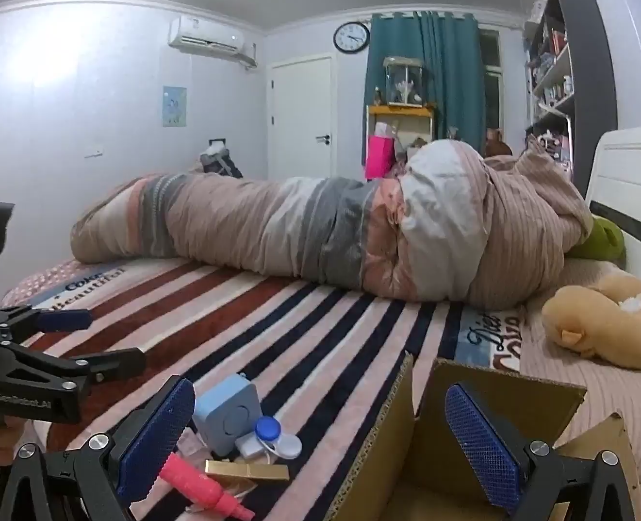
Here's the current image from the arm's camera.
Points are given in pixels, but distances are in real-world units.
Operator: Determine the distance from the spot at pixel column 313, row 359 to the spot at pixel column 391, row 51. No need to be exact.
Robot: roughly 307 centimetres
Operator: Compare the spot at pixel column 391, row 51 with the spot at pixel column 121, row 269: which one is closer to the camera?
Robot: the spot at pixel column 121, row 269
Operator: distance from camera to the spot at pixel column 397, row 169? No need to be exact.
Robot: roughly 255 centimetres
